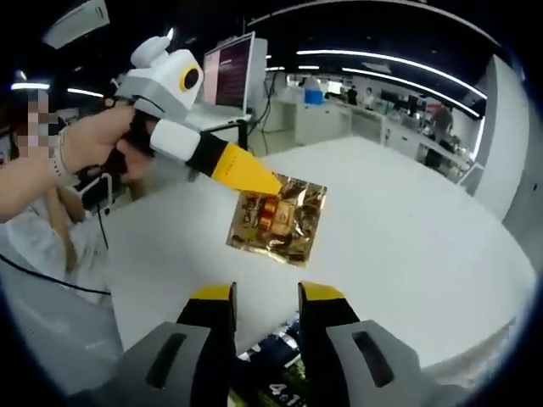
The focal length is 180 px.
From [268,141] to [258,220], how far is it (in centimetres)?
316.4

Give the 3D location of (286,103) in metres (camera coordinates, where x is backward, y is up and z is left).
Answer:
(-2.938, 1.856, -0.319)

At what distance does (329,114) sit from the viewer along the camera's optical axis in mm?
2186

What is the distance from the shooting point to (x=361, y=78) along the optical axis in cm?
393.5

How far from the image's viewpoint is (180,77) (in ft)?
0.382

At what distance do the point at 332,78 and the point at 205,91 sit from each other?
5.532 m

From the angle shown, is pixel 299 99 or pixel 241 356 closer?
pixel 241 356

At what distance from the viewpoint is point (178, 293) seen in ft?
0.635

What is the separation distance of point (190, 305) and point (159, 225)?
0.895 ft

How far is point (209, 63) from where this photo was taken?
0.488 m

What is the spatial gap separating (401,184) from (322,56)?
18.888 ft

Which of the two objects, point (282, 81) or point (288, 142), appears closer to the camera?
point (288, 142)

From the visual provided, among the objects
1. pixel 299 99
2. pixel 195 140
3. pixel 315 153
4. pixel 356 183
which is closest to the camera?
pixel 195 140

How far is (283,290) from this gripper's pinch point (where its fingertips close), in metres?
0.098

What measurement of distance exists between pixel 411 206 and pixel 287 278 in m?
0.388

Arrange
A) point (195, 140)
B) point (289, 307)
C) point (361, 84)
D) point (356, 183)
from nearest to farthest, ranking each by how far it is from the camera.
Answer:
point (195, 140)
point (289, 307)
point (356, 183)
point (361, 84)

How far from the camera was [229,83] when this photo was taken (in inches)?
17.12

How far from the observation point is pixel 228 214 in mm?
327

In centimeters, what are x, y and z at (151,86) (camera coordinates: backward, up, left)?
(-9.7, 9.4, 9.3)

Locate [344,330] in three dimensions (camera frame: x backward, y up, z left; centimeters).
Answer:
(-5.3, -4.9, -2.9)

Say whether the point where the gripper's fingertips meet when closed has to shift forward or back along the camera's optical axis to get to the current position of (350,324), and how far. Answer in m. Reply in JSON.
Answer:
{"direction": "back", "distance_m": 0.070}

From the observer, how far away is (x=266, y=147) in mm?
2819

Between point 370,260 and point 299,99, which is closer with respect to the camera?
point 370,260

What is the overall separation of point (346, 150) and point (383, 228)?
461mm

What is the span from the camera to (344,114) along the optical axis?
1987 mm

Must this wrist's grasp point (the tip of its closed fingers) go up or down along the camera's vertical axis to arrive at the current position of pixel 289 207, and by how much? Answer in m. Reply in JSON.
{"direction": "up", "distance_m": 0.053}

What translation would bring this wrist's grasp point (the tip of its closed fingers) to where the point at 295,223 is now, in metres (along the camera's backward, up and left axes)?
(-0.004, 0.041, -0.008)
